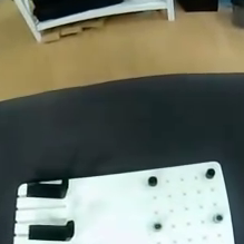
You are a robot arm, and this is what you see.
- What's the depth of the board at (x=109, y=230) in this frame? [cm]
- Approx. 27.4 centimetres
- Distance of the spot at pixel (x=104, y=64) from the lens? [cm]
- Approx. 159.9 centimetres
- Say the depth of the spot at pixel (x=188, y=48). [cm]
- Approx. 159.6 centimetres
- Report the depth value at the spot at pixel (x=178, y=233). [cm]
- Approx. 26.2 centimetres
- how far the spot at pixel (x=90, y=134) from the board at (x=109, y=230)
[cm]
- Approx. 15.4 centimetres
- Does the gap between the lens and the spot at pixel (x=90, y=134) exceed 70 centimetres?
- No
